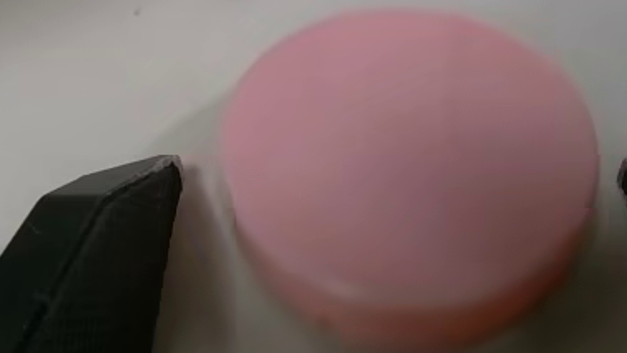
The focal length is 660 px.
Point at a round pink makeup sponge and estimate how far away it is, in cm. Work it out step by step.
Position in the image: (408, 165)
Edges: (227, 179), (597, 179)
Size in the image = 597 − 227 = 370 px
Real size ≈ 4.9 cm
Depth = focal length × real size ÷ size in the image = 660 × 4.9 ÷ 370 = 8.7 cm
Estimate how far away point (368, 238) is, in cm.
8.0
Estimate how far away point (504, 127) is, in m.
0.089
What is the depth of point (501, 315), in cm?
8.4
